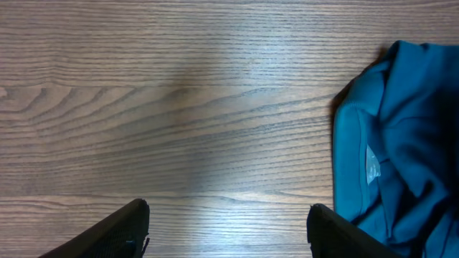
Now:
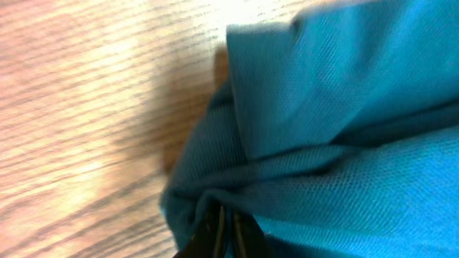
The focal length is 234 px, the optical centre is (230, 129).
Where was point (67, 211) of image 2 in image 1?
[278, 101]
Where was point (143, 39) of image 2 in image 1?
[347, 35]
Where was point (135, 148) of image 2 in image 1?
[322, 81]
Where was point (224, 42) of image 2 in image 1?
[378, 47]
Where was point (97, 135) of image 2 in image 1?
[309, 69]
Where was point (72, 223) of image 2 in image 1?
[277, 108]
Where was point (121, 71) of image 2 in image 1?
[332, 45]
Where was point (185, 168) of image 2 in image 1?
[354, 93]
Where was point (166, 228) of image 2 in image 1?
[317, 125]
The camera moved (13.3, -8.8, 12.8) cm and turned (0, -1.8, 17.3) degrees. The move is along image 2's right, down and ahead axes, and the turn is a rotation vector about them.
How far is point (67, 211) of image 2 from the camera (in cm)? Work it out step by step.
Same point in image 1: (278, 101)
Lens distortion: small
Corrected for the turn = (278, 101) rotated by (0, 1.8, -17.3) degrees = (275, 87)
Parallax in x = 275 - 67 = 208 px
Pixels from centre = 275 - 230 = 45 px
Depth = (focal length * move right - pixels from centre * move ahead) / parallax = (234 * 13.3 - 45 * 12.8) / 208 = (3112.2 - 576) / 208 = 2536.2 / 208 = 12.2 cm
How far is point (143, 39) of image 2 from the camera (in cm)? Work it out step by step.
Same point in image 1: (347, 35)
Lens distortion: small
Corrected for the turn = (347, 35) rotated by (0, 1.8, -17.3) degrees = (322, 2)
Parallax in x = 322 - 143 = 179 px
Pixels from centre = 322 - 230 = 92 px
Depth = (focal length * move right - pixels from centre * move ahead) / parallax = (234 * 13.3 - 92 * 12.8) / 179 = (3112.2 - 1177.6) / 179 = 1934.6 / 179 = 10.8 cm
